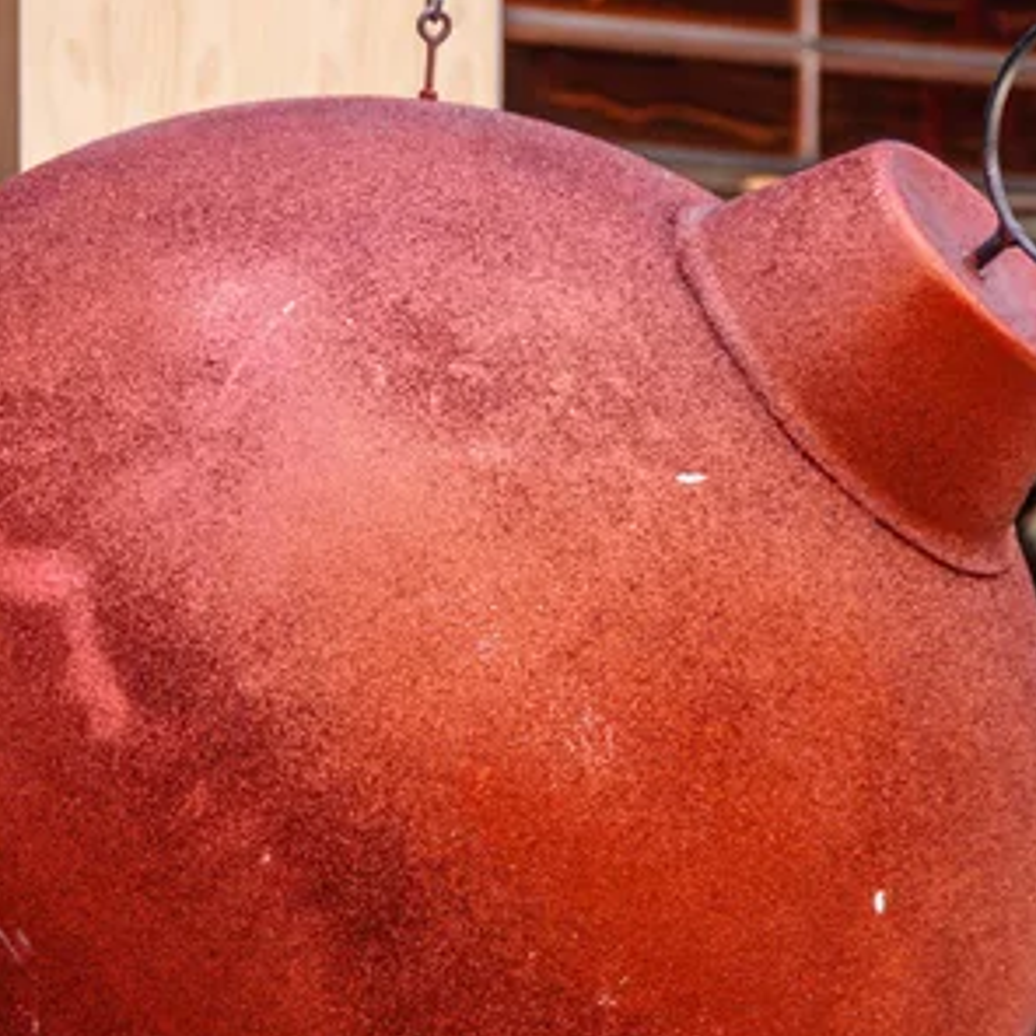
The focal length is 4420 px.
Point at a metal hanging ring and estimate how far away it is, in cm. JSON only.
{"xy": [999, 110], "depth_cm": 155.6}
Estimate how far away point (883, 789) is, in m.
1.544
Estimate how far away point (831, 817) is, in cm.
153.1
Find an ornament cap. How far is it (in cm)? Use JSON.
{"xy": [894, 341], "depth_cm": 159.1}
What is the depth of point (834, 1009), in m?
1.536
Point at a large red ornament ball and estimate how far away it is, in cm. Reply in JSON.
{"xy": [369, 796], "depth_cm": 148.3}
